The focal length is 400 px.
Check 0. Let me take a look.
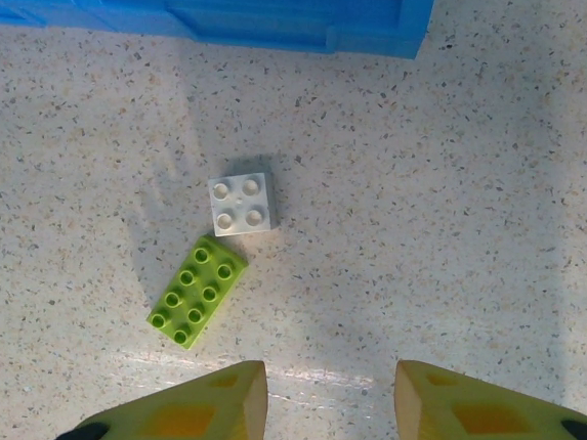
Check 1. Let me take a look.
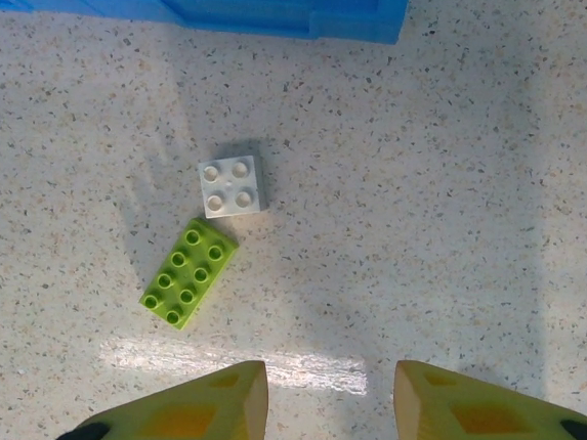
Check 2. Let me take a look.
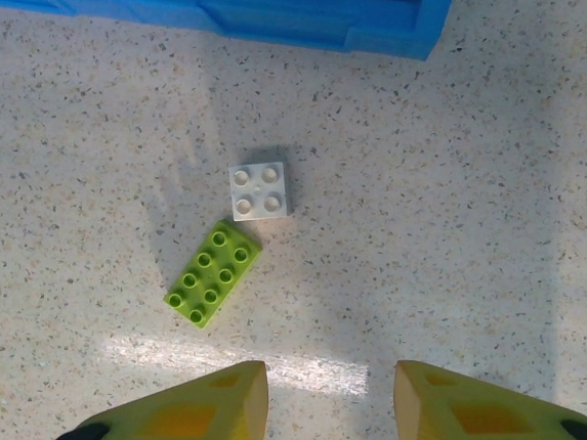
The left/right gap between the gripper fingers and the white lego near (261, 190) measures four centimetres left.
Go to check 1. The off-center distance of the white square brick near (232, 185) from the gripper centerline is five centimetres left.
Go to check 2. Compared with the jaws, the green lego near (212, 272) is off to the left.
